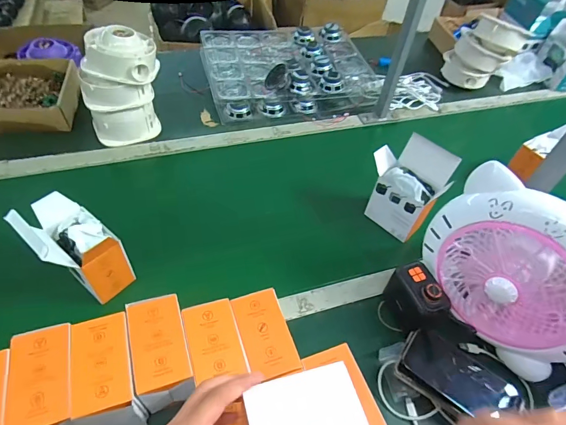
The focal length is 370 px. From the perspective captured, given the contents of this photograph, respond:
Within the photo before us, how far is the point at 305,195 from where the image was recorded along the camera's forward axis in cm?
98.9

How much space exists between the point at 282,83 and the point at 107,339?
68.7 centimetres

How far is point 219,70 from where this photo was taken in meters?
0.980

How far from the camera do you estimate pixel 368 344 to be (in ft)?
1.870

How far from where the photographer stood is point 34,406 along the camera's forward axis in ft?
1.315

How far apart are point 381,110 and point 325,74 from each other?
0.171m

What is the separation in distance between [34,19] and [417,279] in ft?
8.244

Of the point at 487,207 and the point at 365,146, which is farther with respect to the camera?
the point at 365,146

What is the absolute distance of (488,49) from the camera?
975 millimetres

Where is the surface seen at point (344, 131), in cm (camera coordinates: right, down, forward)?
(16.2, -21.3, 97.4)

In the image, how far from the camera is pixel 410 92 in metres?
1.028

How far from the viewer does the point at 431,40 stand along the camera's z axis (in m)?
1.241

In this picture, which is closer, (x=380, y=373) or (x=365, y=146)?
(x=380, y=373)

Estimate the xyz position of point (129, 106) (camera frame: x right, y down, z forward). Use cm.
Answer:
(-32.0, -22.0, 76.8)

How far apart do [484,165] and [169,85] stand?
0.767 m

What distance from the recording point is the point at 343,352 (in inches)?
18.18

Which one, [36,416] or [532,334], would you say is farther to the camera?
[532,334]

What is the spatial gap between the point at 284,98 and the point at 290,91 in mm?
21

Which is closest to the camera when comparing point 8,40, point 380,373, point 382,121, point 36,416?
point 36,416

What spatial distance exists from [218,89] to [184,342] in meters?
0.671

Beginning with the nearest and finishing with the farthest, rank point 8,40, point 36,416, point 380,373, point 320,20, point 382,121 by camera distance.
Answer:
1. point 36,416
2. point 380,373
3. point 382,121
4. point 8,40
5. point 320,20

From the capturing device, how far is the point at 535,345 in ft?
1.684

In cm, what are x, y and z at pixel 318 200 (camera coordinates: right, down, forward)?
(9.6, -3.3, 99.2)
